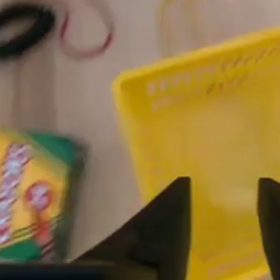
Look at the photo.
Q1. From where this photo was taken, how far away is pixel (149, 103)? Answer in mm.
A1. 222 millimetres.

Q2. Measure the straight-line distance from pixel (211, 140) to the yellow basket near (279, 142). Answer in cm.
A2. 4.5 centimetres.

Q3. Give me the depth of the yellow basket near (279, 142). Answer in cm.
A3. 22.5 centimetres.

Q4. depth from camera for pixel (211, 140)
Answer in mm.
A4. 232 millimetres.

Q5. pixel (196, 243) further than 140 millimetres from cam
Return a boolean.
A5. True

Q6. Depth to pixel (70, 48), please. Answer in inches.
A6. 10.2 inches.

